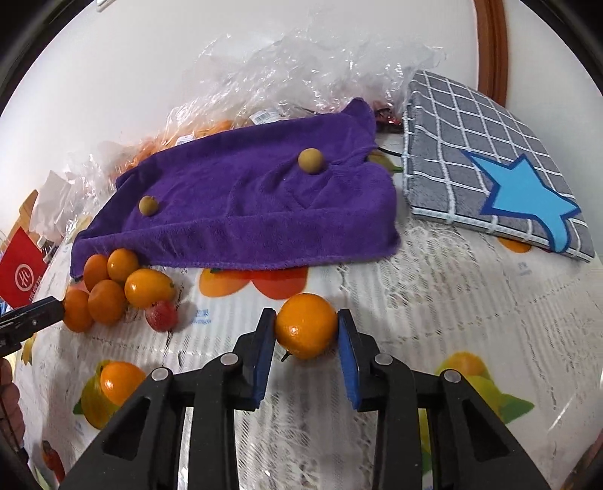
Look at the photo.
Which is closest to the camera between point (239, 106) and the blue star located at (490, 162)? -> The blue star located at (490, 162)
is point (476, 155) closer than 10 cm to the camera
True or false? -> False
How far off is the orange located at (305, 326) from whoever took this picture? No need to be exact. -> 10 cm
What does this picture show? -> It shows a robotic gripper holding a small orange fruit over a table with more fruit, a purple cloth and a grey checked cloth.
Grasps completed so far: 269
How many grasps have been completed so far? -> 269 grasps
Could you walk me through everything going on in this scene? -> A black two-fingered gripper is holding a small orange fruit above a table covered with a pale fruit-print cloth. To the left is a cluster of similar orange fruits with a reddish one beside them, and behind them lies a folded purple cloth with two small brownish balls on it. Clear plastic packaging sits at the back, and a folded grey checked cloth with a blue star on it is at the right.
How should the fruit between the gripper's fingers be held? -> Gently, so it doesn't get squashed.
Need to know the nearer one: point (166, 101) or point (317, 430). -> Point (317, 430)
